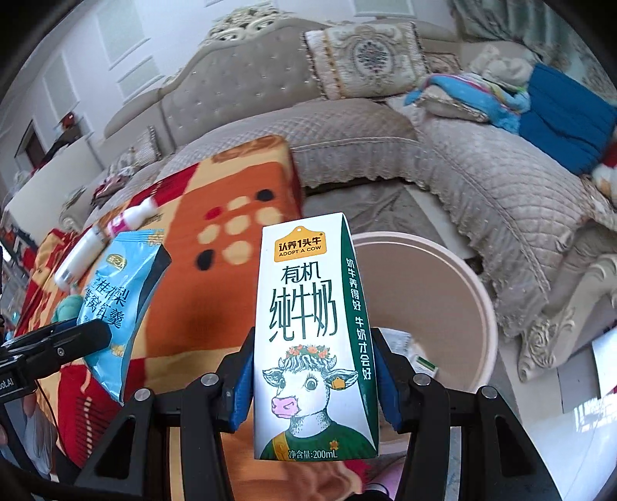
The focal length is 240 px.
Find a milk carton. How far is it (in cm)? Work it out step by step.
Pixel: (308, 339)
Edges: (254, 341), (370, 336)
Size in the image = sqrt((370 - 254)^2 + (341 - 336)^2) = 116 px
Physical size: about 4.7 cm
Depth = focal length * physical size / size in the image = 240 * 4.7 / 116 = 9.7 cm
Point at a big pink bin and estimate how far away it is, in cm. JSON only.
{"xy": [478, 292], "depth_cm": 21.5}
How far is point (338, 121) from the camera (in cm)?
85.4
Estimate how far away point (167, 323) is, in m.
0.20
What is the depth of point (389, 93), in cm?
101.9
